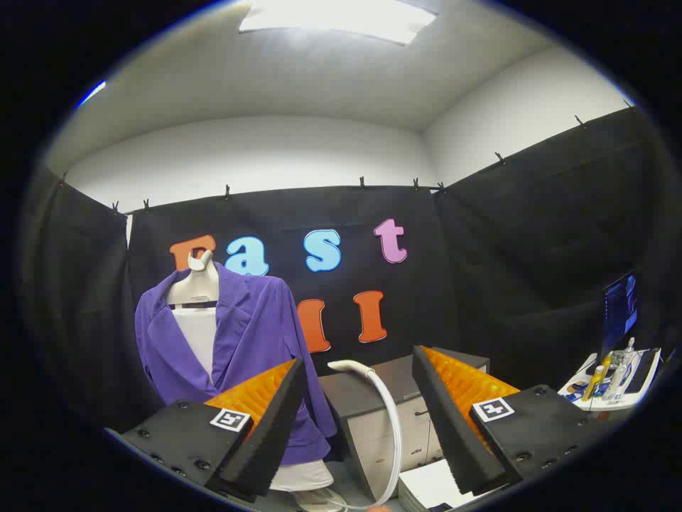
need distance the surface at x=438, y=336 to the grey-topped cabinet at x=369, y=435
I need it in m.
Roughly 0.99 metres
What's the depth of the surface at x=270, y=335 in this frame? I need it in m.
Roughly 0.49 metres
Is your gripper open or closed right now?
My gripper is open, with a clear gap between its two fingers.
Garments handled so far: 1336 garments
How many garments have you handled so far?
1336 garments
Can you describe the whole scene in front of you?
I see a room hung with black cloth, with large colourful letters on the back wall. A purple jacket over a white garment is displayed on the left, and a cabinet with a grey top stands near the middle behind a curved white tube-like object. On the right, a white surface holds a few small items near a screen.
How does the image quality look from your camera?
The view is lit well enough to see clearly, with strong fisheye distortion and dark corners.
